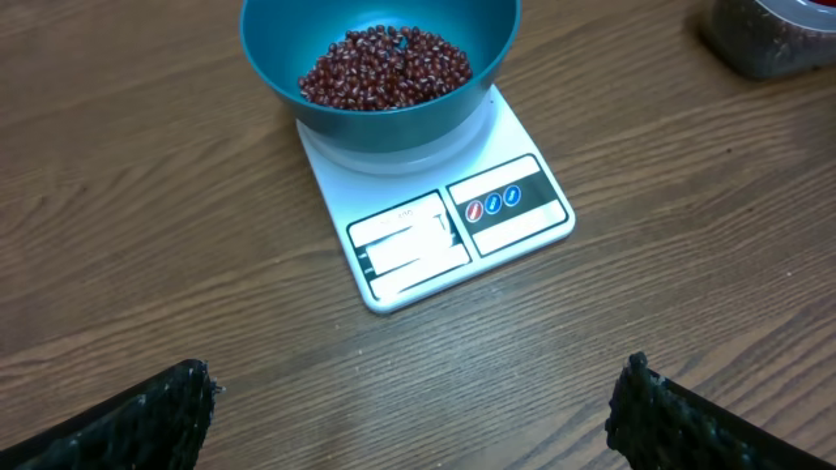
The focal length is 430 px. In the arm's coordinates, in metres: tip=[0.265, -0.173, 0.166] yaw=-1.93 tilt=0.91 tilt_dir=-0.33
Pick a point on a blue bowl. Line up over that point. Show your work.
Blue bowl: pixel (291, 28)
Where the gripper would land: (425, 421)
Error right in the image ≈ -0.091 m
Error up in the image ≈ 0.243 m
Image right, in the arm's axes = (cos(yaw), sin(yaw)) = (cos(-1.93), sin(-1.93)) = (-0.352, -0.936)
Image up, in the arm's axes = (-sin(yaw), cos(yaw)) = (0.936, -0.352)
Move = error right × image right + error up × image up = -0.091 × (-0.352, -0.936) + 0.243 × (0.936, -0.352) = (0.259, 0.000) m
Target = tip + move = (0.265, -0.173) + (0.259, 0.000) = (0.524, -0.173) m
Length of the move = √(0.259² + 0.000²) = 0.259 m
Lined up to begin with (within 0.02 m)? 0.259 ≥ 0.02, so no
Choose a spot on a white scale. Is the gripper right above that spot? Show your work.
White scale: pixel (446, 208)
Where the gripper would land: (425, 421)
Error right in the image ≈ 0.014 m
Error up in the image ≈ 0.131 m
Image right, in the arm's axes = (cos(yaw), sin(yaw)) = (cos(-1.93), sin(-1.93)) = (-0.352, -0.936)
Image up, in the arm's axes = (-sin(yaw), cos(yaw)) = (0.936, -0.352)
Move = error right × image right + error up × image up = 0.014 × (-0.352, -0.936) + 0.131 × (0.936, -0.352) = (0.118, -0.059) m
Target = tip + move = (0.265, -0.173) + (0.118, -0.059) = (0.383, -0.232) m
Length of the move = √(0.118² + (-0.059)²) = 0.132 m
Lined up (within 0.02 m)? 0.132 ≥ 0.02, so no
